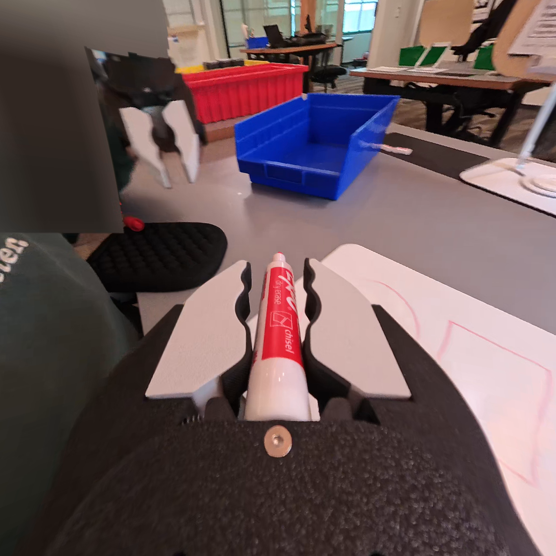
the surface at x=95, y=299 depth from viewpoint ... 22 cm.
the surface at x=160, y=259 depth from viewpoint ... 30 cm.
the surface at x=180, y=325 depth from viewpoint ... 8 cm.
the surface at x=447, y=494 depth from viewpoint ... 4 cm.
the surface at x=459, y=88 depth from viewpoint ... 139 cm.
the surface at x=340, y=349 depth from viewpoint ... 7 cm.
